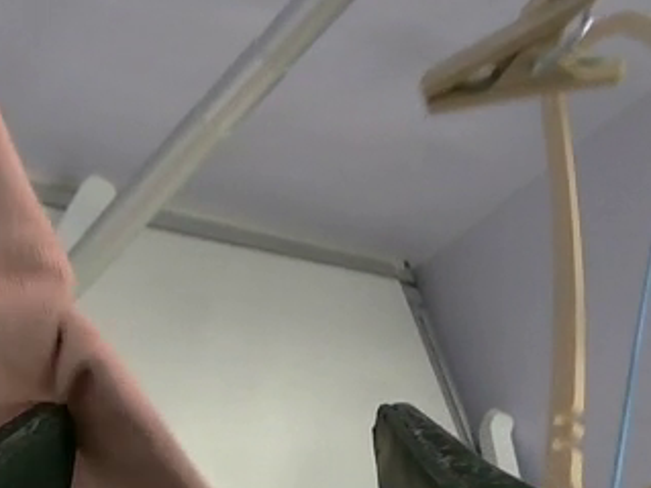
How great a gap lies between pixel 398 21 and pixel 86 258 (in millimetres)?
329

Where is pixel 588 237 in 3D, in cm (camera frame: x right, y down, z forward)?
(27.0, -0.4, 85.5)

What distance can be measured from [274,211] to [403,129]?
0.495ft

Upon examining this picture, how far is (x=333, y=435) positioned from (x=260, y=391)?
8.2cm

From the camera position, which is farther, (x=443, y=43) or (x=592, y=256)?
(x=592, y=256)

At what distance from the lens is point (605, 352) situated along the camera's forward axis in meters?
0.817

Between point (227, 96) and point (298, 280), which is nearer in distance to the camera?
point (227, 96)

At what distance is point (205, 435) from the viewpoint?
2.004ft

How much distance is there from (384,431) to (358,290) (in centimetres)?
73.6

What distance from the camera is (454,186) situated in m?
0.882

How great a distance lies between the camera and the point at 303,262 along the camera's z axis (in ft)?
2.739

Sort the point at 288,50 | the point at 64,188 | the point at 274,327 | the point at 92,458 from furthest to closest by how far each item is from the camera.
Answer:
the point at 274,327, the point at 64,188, the point at 288,50, the point at 92,458

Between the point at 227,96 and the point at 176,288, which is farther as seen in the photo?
the point at 176,288

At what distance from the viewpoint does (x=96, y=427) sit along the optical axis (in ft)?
0.458

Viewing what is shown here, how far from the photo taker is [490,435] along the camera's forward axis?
85.0 cm

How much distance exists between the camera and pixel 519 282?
90.4 centimetres

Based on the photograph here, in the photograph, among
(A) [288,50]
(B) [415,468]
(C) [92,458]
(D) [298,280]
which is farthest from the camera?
(D) [298,280]

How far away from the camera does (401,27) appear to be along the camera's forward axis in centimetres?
66.5

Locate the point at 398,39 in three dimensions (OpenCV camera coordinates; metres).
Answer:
(0.058, -0.164, 0.675)

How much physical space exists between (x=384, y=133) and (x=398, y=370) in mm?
243

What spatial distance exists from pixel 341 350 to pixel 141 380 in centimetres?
24.6

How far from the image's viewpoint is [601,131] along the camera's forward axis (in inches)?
34.05

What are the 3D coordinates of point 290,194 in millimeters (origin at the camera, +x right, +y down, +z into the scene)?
(-35, -47, 803)
